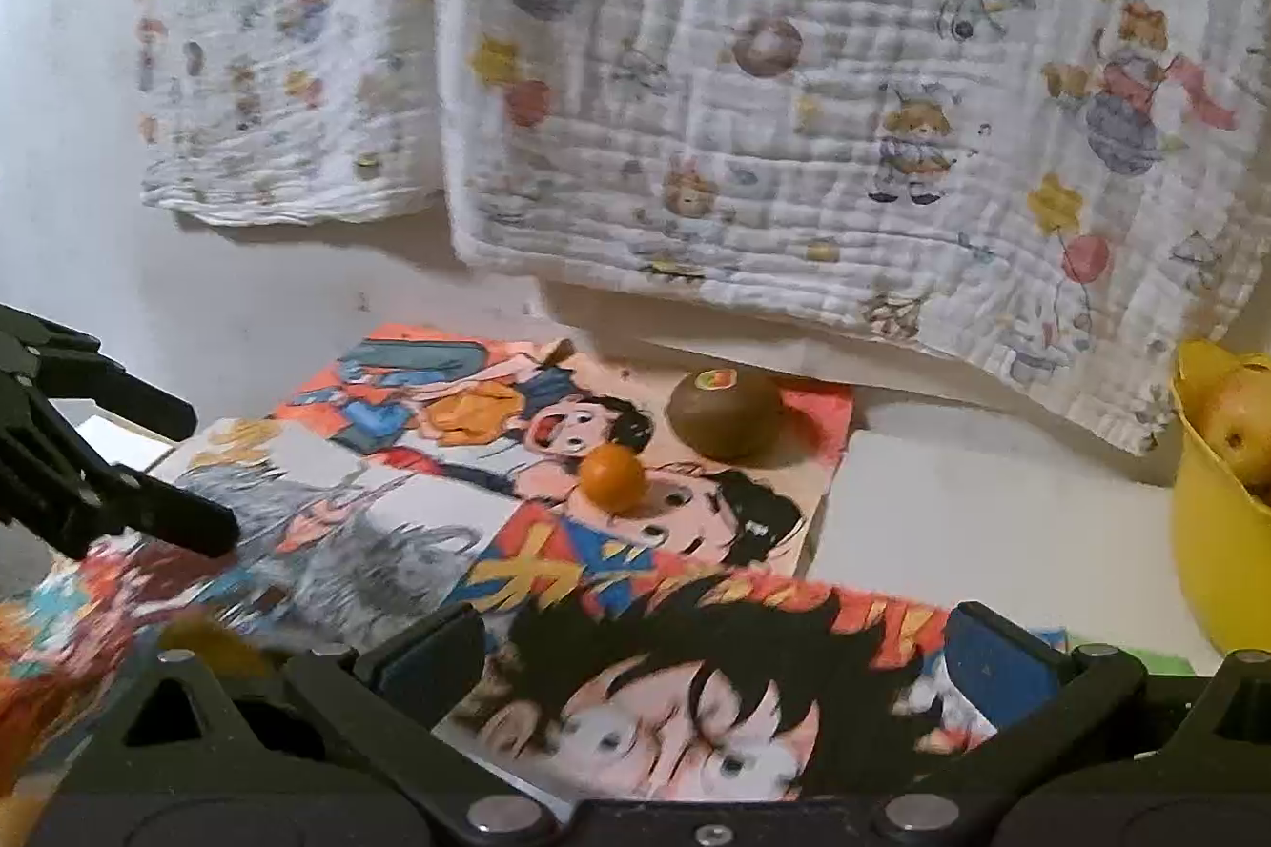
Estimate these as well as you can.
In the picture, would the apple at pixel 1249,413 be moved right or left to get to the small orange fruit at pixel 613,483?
left
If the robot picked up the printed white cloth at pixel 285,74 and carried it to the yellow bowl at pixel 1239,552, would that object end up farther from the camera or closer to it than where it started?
closer
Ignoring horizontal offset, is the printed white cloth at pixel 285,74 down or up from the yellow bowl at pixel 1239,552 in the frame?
up
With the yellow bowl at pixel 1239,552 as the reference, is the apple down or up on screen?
up
